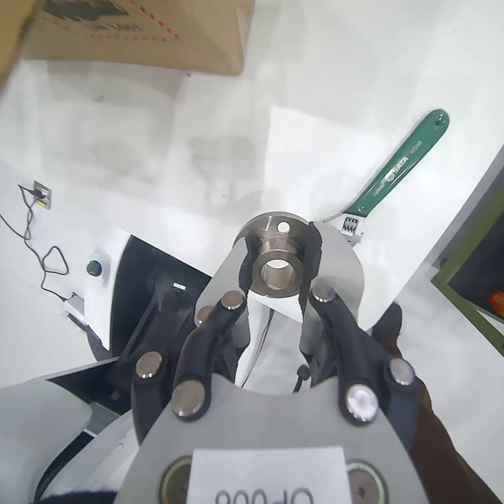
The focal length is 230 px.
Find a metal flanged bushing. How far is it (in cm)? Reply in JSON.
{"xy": [275, 235], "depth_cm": 12.1}
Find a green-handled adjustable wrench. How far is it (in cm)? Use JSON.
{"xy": [432, 128], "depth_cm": 18.3}
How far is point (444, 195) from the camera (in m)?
0.202
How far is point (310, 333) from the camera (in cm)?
8.4
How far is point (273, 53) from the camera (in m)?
0.199
